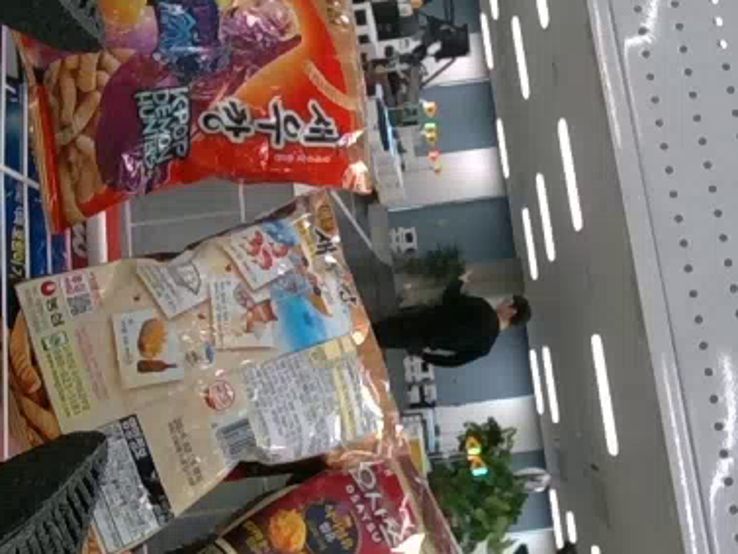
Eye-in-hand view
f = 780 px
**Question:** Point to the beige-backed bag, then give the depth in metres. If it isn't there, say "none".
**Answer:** (x=208, y=349), 0.413 m

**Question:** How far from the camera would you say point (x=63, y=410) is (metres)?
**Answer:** 0.392 m

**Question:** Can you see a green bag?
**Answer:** Nope

